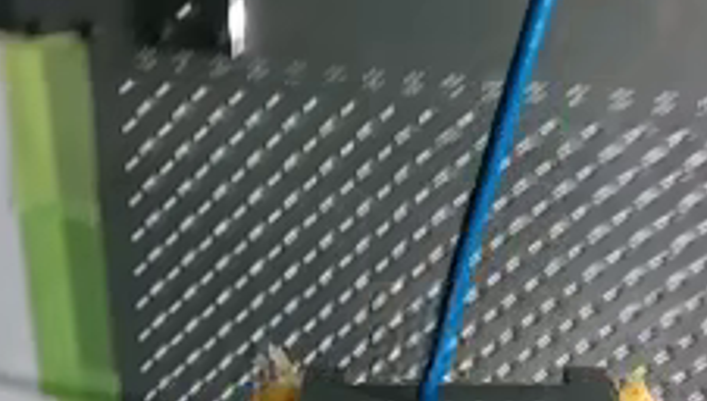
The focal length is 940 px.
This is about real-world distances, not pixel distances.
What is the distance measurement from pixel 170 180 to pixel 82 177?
5.2 centimetres

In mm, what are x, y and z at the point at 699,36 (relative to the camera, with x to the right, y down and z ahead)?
(154, -73, 416)

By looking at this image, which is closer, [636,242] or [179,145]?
[636,242]

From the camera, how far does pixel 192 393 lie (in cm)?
55.5

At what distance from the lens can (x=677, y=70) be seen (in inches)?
16.64

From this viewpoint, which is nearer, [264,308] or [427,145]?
[427,145]

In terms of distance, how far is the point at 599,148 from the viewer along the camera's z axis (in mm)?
443

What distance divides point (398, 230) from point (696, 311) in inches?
6.10

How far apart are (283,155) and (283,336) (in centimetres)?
10.4

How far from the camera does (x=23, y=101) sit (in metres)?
0.528

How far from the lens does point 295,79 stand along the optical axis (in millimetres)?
479

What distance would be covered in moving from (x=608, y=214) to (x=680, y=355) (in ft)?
0.272

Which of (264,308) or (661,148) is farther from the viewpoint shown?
(264,308)

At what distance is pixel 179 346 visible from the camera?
1.796 feet

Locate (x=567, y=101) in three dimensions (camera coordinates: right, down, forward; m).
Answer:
(0.101, -0.046, 0.441)

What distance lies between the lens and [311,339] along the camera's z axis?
1.709 ft

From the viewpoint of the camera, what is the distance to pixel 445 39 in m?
0.450
